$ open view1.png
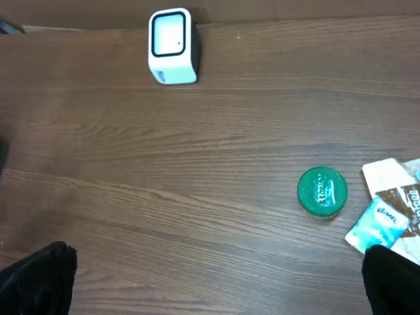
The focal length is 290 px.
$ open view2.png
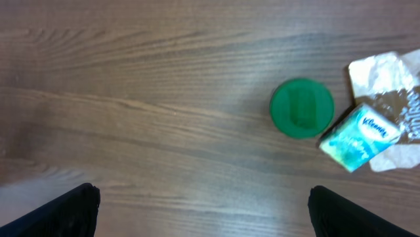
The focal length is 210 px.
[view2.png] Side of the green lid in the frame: right.
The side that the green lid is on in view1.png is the right.
